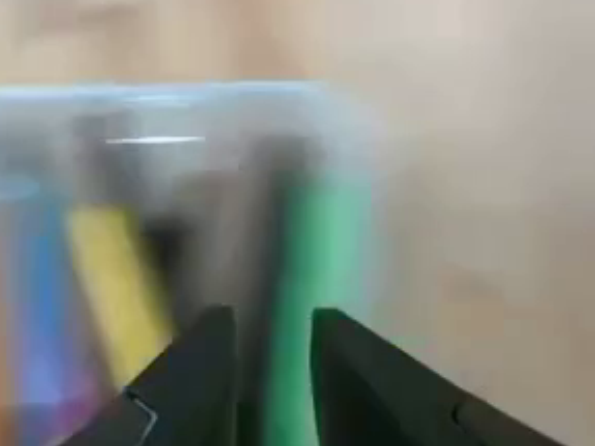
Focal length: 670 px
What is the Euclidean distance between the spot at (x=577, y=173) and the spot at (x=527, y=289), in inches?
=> 1.1 in
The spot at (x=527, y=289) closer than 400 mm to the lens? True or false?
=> true
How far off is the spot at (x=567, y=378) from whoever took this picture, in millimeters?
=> 159 mm
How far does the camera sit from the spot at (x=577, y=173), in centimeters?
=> 15.9 cm
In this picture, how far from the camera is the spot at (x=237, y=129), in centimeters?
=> 19.7 cm
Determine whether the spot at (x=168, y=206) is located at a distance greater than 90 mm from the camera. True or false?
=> true
